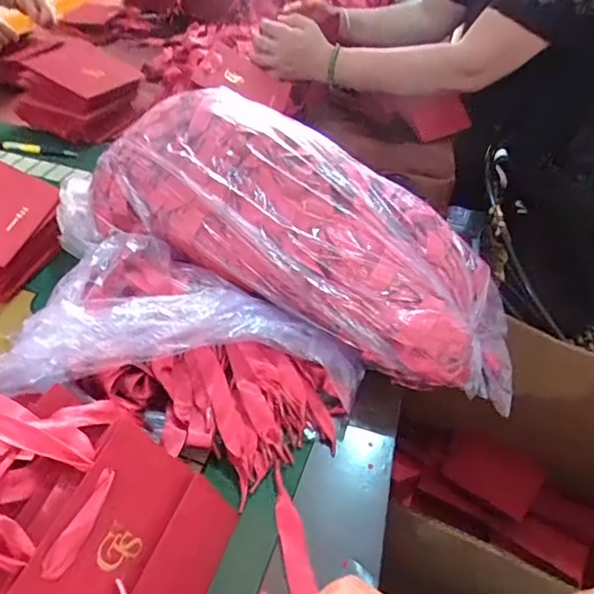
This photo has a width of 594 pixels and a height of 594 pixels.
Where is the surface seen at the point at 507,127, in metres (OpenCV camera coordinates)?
(0.431, -0.347, 1.046)

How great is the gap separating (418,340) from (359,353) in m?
0.060

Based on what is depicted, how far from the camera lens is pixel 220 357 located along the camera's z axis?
1.560ft

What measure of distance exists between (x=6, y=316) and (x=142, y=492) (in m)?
0.316

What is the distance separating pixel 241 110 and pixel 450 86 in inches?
15.82

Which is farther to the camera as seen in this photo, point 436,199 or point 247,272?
point 436,199

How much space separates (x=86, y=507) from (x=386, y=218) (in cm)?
37.5

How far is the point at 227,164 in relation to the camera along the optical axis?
21.35 inches

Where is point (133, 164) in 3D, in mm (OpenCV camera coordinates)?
(-187, -151, 579)

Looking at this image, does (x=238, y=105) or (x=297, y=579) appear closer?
(x=297, y=579)

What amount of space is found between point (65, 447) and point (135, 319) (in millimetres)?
130

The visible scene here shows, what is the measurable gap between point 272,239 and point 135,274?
14.5 cm

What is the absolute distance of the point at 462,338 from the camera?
1.574ft

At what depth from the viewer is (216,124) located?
1.913 ft

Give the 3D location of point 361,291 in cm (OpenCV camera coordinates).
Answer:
(6.0, -0.5, 47.3)

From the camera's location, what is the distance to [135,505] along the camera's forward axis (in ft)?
1.136

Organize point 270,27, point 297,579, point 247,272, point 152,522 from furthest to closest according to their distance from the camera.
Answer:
1. point 270,27
2. point 247,272
3. point 297,579
4. point 152,522

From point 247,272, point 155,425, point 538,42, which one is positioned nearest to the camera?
point 155,425

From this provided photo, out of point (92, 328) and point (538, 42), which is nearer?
point (92, 328)

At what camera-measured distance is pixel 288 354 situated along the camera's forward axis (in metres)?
0.485

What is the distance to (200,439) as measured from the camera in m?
0.433

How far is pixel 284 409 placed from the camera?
47.0 cm

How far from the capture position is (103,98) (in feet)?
2.617
